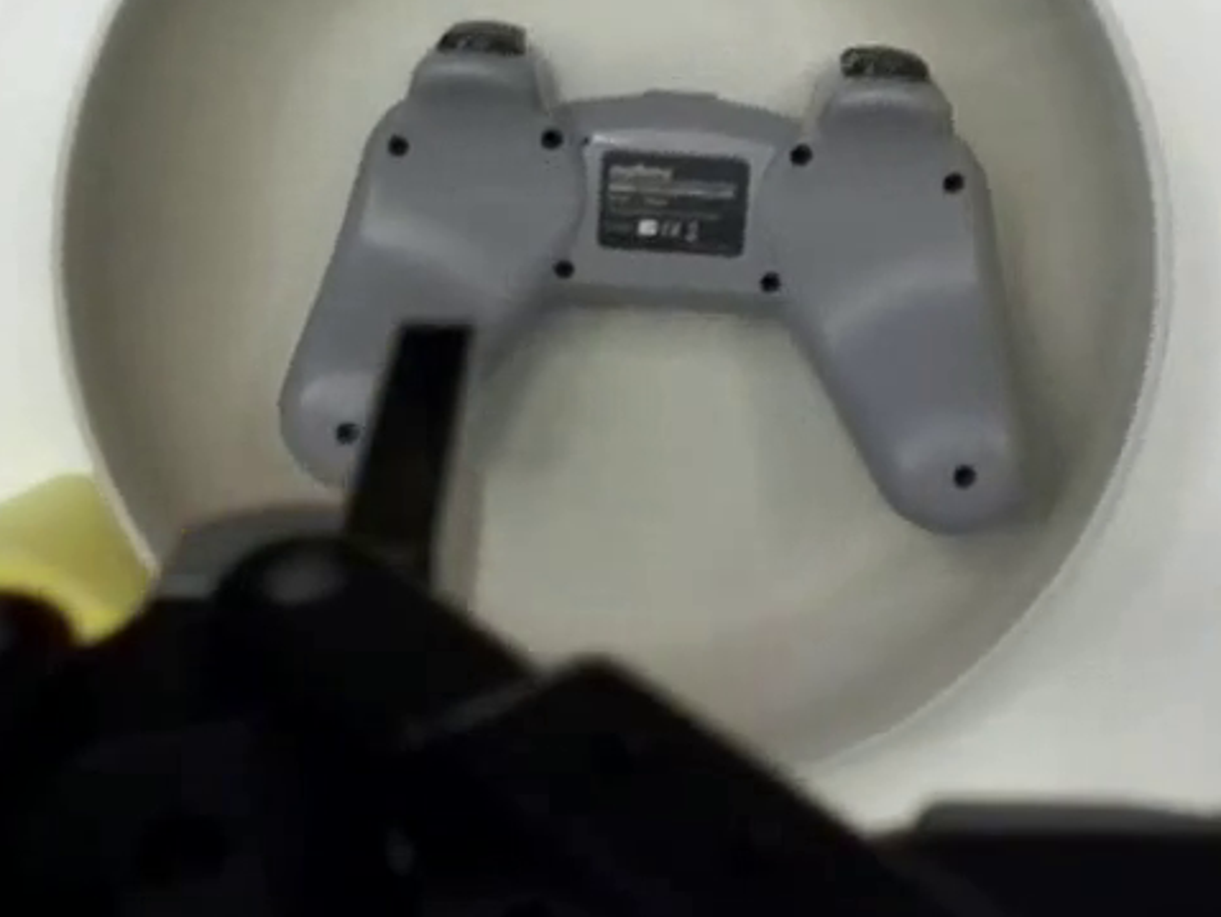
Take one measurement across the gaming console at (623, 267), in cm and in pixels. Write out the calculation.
Actual span ≈ 13.5 cm
Endpoints: (334, 246), (1002, 296)
Span in pixels = √((1002 − 334)² + (296 − 246)²) = 670 px
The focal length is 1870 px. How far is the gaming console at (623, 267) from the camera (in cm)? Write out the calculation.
Depth = focal length × actual span ÷ span in pixels = 1870 × 13.5 ÷ 670 = 37.7 cm
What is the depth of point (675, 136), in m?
0.383
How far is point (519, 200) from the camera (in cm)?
37.9
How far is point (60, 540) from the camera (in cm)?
38.8
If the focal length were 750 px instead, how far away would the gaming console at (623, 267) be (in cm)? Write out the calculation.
Depth = focal length × actual span ÷ span in pixels = 750 × 13.5 ÷ 670 = 15.1 cm
